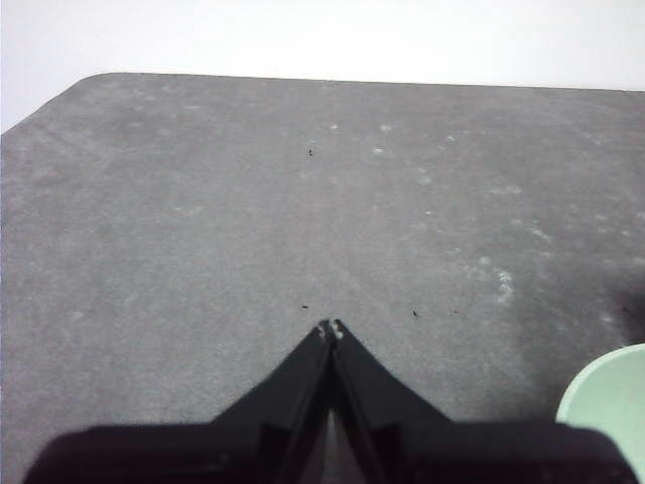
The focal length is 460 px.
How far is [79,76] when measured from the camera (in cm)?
72.3

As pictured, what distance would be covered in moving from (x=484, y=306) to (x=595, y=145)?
1.204 feet

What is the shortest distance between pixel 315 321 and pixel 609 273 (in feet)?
0.766

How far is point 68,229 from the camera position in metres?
0.374

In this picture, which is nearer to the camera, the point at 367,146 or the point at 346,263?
the point at 346,263

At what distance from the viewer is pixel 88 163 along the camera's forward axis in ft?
1.535

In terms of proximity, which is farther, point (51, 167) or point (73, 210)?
point (51, 167)

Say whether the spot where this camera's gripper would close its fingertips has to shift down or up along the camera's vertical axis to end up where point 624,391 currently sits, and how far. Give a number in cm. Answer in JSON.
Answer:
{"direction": "down", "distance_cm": 3.7}

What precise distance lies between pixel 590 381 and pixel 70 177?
454 millimetres

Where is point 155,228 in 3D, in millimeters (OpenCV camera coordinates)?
(-145, -12, 381)

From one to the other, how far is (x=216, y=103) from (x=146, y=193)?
0.841 ft

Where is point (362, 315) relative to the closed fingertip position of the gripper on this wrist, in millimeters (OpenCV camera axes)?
(22, 22, 176)

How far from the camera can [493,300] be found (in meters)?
0.326

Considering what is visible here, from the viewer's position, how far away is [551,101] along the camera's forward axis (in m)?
0.700

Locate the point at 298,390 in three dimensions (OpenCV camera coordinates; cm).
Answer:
(-0.6, 2.9, 9.0)

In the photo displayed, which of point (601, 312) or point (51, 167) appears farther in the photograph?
point (51, 167)

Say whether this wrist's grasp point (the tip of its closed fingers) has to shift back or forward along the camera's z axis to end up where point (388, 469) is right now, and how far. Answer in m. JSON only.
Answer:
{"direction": "back", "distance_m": 0.070}

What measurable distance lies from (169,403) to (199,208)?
0.663 feet

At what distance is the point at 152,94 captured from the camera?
659 millimetres

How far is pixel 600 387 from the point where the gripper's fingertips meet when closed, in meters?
0.129

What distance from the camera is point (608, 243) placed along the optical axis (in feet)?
1.284

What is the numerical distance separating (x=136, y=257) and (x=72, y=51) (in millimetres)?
526

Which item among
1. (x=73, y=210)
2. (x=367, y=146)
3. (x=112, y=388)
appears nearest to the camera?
(x=112, y=388)

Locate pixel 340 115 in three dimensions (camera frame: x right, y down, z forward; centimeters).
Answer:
(1.3, -17.2, 61.9)

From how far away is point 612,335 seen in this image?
0.303m

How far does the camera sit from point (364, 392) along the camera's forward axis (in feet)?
0.292

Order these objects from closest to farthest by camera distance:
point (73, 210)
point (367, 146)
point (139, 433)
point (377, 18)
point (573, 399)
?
point (139, 433) < point (573, 399) < point (73, 210) < point (367, 146) < point (377, 18)
